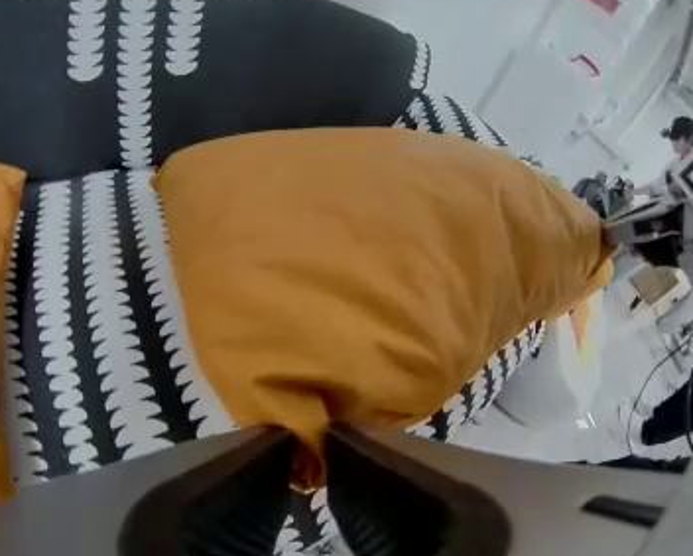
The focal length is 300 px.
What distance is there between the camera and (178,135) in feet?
1.25

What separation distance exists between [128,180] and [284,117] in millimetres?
286

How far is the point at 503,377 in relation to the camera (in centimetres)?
45.1

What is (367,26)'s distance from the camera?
47.5 cm

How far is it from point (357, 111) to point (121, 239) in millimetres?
506

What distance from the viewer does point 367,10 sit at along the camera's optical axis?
1.622 ft

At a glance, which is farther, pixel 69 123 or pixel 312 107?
pixel 312 107

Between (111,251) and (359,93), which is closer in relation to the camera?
(111,251)

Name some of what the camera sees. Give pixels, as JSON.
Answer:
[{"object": "cushion", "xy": [371, 273]}]

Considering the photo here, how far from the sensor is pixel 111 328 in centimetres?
22.1

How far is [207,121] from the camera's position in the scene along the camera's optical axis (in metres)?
0.40

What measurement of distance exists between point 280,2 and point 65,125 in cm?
37.1

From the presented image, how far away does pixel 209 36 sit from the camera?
12.68 inches

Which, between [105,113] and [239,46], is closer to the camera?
[105,113]

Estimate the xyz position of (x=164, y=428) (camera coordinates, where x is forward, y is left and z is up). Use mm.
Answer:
(195, 144, -126)

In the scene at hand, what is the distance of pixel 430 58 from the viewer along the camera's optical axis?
61.4 cm

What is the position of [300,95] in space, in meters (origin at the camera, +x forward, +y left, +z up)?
(0.472, 0.072, 0.324)

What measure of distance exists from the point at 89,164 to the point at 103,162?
2.1 centimetres
